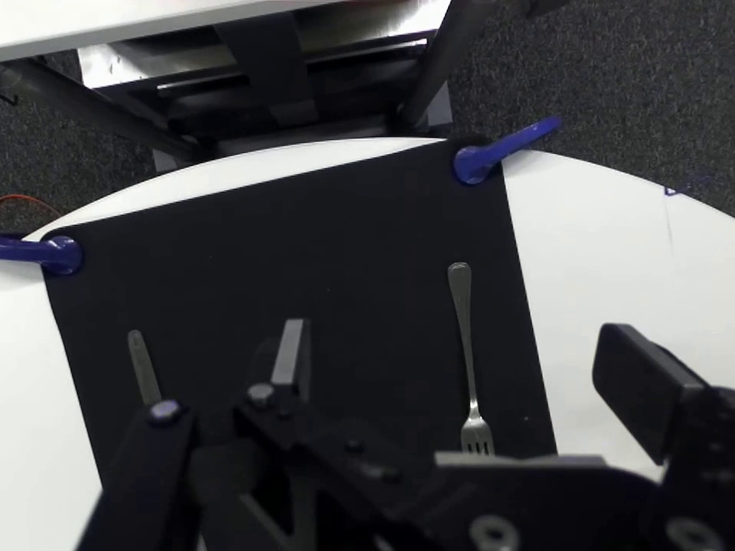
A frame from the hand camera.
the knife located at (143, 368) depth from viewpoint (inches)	17.2
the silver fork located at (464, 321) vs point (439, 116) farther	point (439, 116)
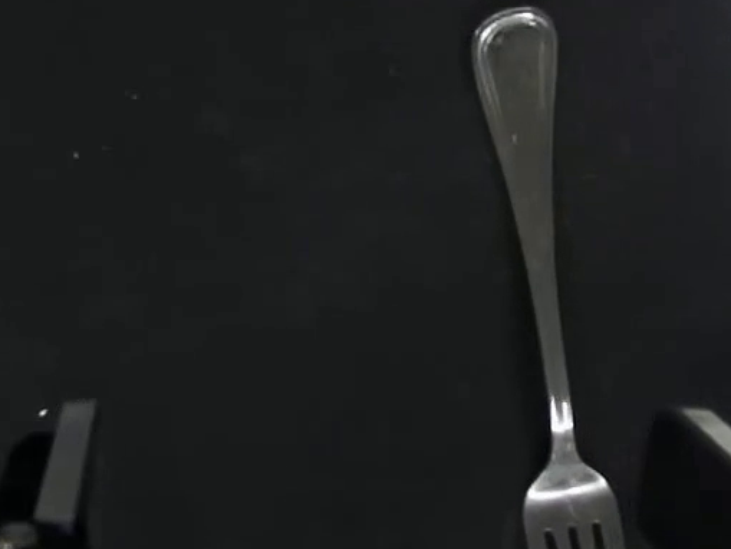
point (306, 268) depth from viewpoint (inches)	10.5
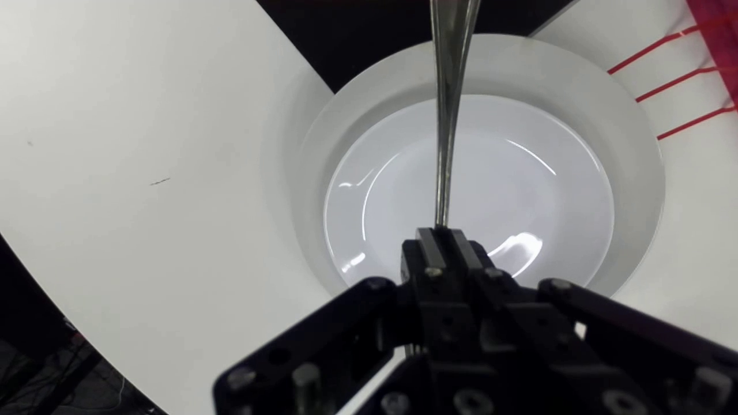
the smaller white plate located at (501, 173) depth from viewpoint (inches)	10.6
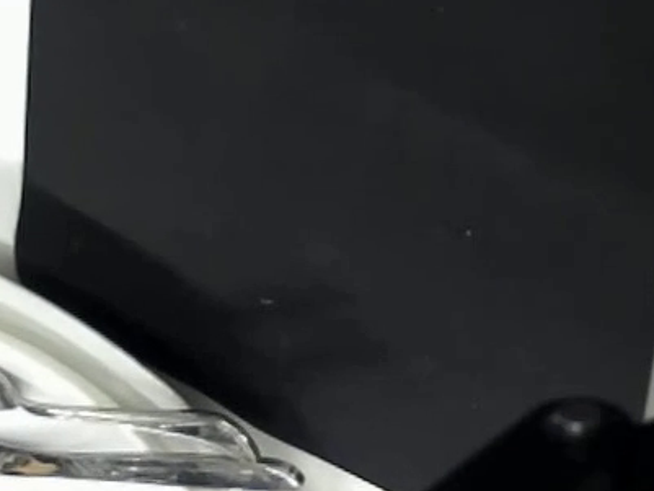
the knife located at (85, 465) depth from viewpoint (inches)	17.6
